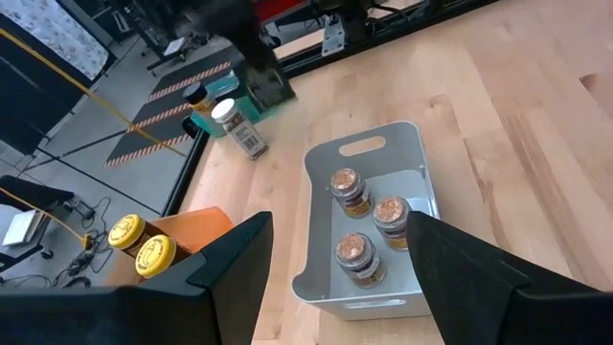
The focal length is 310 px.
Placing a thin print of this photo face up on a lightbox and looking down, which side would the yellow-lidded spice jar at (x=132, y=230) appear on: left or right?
left

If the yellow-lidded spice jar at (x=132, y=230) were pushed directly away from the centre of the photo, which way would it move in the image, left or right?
left

